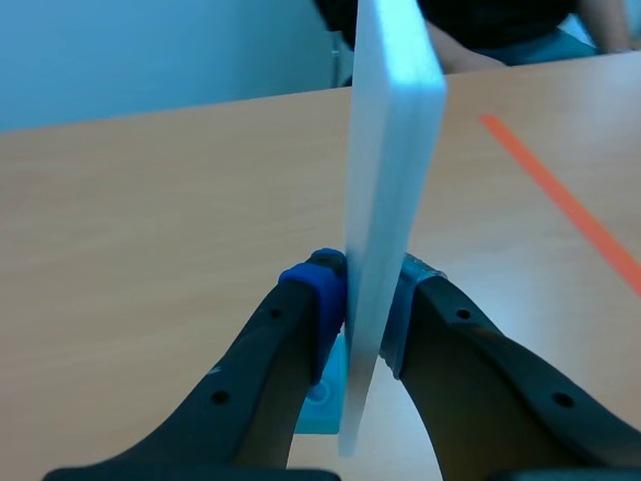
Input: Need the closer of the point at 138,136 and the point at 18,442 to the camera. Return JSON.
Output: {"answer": "point at 18,442"}
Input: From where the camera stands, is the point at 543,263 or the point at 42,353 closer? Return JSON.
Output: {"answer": "point at 42,353"}
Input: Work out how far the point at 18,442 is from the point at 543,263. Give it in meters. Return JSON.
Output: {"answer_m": 0.342}
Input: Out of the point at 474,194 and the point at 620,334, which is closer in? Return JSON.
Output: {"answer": "point at 620,334"}
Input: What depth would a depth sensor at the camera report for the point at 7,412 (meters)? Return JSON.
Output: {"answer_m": 0.235}
